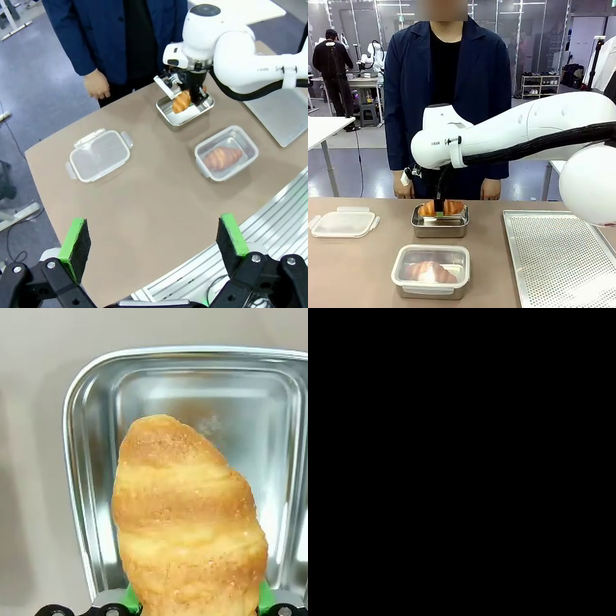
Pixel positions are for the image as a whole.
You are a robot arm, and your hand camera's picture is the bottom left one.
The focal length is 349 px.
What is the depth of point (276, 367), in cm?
17.7
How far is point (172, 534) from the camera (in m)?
0.10
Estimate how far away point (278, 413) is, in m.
0.19
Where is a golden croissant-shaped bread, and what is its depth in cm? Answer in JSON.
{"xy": [189, 540], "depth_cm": 9.7}
